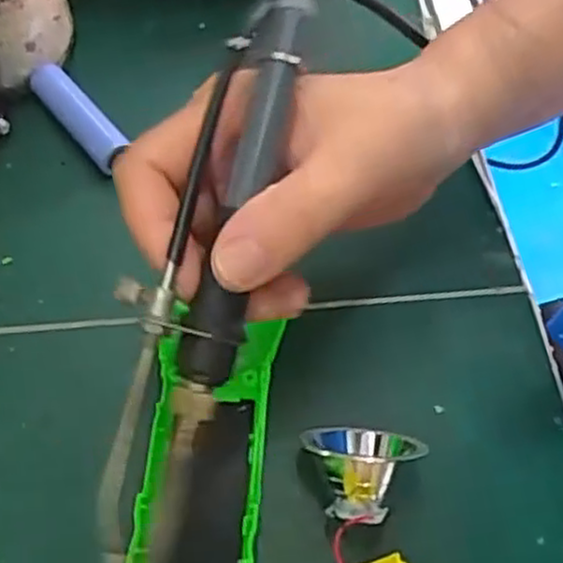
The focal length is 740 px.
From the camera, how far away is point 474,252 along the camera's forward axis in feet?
1.085

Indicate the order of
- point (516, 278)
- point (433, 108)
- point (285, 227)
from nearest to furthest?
point (285, 227), point (433, 108), point (516, 278)

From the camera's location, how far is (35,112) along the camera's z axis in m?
0.348

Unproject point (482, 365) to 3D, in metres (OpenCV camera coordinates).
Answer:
(0.079, 0.033, 0.303)

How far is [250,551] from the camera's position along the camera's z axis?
0.244 metres

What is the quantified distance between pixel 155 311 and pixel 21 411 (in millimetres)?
109

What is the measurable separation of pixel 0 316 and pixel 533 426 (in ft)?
0.719

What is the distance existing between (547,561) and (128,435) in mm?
163

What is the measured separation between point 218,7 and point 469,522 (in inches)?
11.07

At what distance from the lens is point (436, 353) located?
0.306 m

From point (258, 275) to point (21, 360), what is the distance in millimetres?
135

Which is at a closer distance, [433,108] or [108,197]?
[433,108]

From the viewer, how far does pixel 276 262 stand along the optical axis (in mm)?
211

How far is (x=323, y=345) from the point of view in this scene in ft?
1.004

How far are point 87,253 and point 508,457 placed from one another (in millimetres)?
191

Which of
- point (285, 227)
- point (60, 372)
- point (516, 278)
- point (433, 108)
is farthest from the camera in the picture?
point (516, 278)

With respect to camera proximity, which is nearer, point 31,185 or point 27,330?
point 27,330

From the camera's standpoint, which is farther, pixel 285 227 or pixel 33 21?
pixel 33 21

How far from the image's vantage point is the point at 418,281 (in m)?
0.323

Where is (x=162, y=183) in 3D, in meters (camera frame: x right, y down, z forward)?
(-0.036, -0.030, 0.221)

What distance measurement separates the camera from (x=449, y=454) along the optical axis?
0.289m

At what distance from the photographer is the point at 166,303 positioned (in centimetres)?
20.9

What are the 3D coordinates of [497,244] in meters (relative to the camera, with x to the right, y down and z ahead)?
(0.093, -0.016, 0.332)
